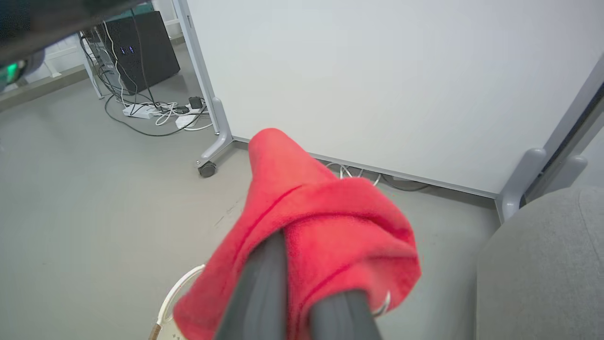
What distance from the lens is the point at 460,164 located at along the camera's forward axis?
0.602 m

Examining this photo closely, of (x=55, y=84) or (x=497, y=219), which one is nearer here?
(x=497, y=219)

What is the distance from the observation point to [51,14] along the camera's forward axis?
2.61 inches

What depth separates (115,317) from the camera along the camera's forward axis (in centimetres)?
50.9

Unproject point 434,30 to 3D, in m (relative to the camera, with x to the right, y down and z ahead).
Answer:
(0.272, -0.277, 0.454)

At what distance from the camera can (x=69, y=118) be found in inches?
54.32

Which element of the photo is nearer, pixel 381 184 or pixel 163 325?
pixel 163 325

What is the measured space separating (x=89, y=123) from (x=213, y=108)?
95.5 centimetres

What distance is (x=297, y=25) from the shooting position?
562mm

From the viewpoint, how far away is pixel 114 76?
1439mm

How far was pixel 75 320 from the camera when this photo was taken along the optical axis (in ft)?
1.656

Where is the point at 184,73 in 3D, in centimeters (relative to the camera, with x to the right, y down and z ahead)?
(-96.2, -77.9, 190.0)

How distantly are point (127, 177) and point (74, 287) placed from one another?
0.437 m

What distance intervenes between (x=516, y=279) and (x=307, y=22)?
0.625m

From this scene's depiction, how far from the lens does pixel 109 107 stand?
1437 mm

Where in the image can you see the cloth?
[325,221]

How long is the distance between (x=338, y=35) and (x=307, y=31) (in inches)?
3.03

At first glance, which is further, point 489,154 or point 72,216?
point 72,216
